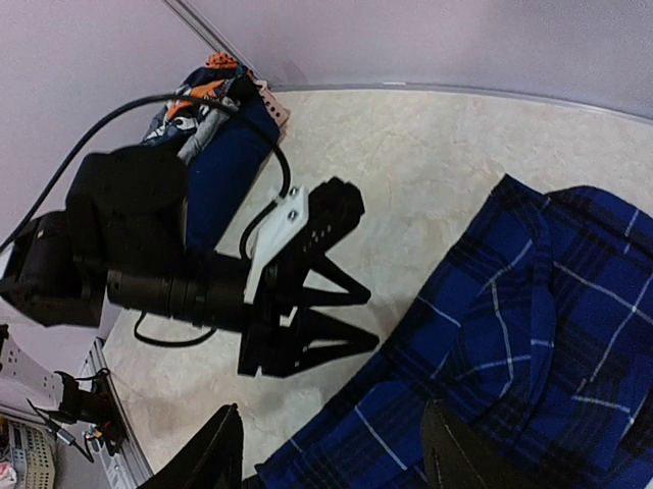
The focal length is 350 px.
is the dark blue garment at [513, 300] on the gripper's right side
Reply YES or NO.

YES

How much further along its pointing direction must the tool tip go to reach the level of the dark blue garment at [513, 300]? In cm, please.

14.4 cm

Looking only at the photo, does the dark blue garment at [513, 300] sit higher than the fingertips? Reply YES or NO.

YES

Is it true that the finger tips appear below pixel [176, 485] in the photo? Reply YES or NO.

NO

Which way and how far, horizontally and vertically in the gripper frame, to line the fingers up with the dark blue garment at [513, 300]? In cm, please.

right: 14.7 cm, down: 5.8 cm

